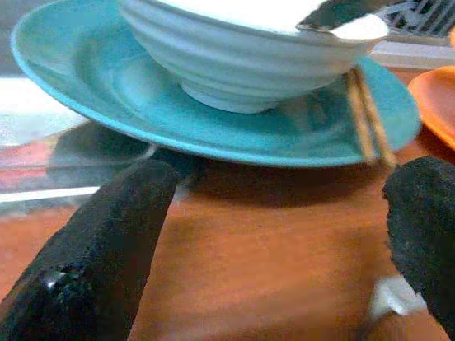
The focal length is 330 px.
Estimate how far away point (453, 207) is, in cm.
7.1
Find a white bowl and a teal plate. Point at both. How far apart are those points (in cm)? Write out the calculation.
White bowl: pixel (216, 24), depth ≈ 12.2 cm
Teal plate: pixel (75, 46), depth ≈ 18.0 cm
Offset in the image plane ≈ 8.4 cm
Depth offset = 18.0 − 12.2 = 5.8 cm
Total distance = √(offset in the image plane² + depth offset²) = √(8.4² + 5.8²) = 10.2 cm
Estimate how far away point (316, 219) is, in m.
0.150
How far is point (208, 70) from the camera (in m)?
0.147
